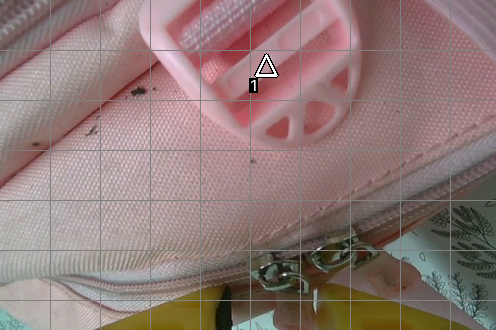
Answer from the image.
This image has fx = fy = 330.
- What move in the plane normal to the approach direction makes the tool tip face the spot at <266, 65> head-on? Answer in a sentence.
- That's 0.2 centimeters to the left and 6.5 centimeters up.
